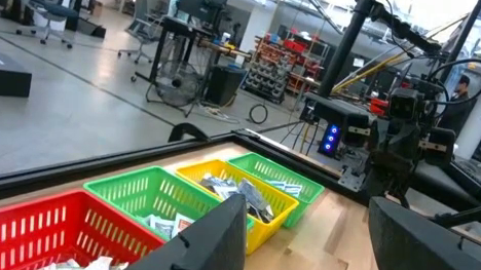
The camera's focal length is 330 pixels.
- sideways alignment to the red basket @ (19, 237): 23 centimetres left.
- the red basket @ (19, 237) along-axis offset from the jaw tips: 14 centimetres.
